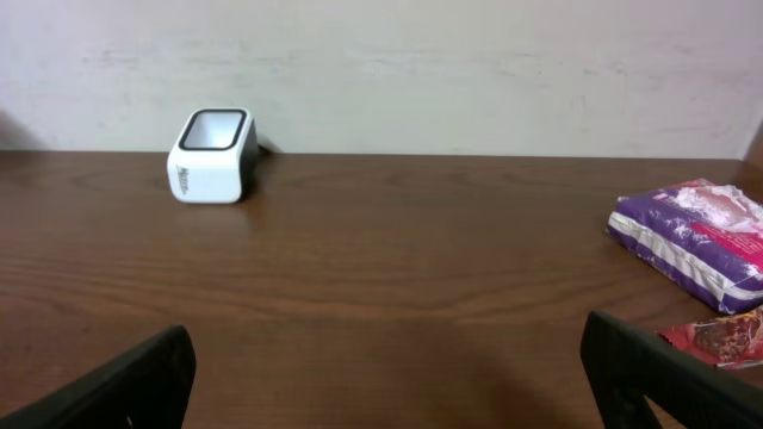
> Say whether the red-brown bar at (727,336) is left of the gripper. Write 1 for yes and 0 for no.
0
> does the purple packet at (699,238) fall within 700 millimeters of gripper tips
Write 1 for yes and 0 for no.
1
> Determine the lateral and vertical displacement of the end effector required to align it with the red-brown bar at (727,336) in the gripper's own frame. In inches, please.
right 10.0 inches and down 5.0 inches
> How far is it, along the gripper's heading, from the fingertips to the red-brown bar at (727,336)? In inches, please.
5.8 inches
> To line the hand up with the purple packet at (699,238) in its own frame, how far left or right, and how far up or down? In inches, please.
right 11.1 inches and down 3.5 inches
